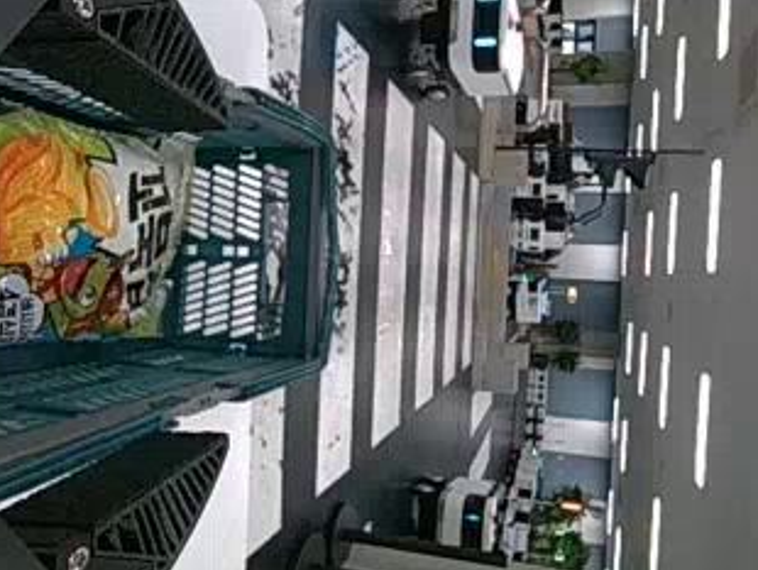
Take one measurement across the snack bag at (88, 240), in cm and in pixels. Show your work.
Real size ≈ 14.2 cm
Edges: (88, 128), (88, 338)
Size in pixels = 338 − 128 = 210 px
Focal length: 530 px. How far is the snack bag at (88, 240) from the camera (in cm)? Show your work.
Distance from the camera = focal length × real size ÷ size in pixels = 530 × 14.2 ÷ 210 = 35.8 cm
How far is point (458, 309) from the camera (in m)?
5.54
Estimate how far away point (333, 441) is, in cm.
267.4
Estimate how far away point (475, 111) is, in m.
5.94
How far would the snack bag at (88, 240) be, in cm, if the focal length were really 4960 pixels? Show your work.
Distance from the camera = focal length × real size ÷ size in pixels = 4960 × 14.2 ÷ 210 = 335.4 cm
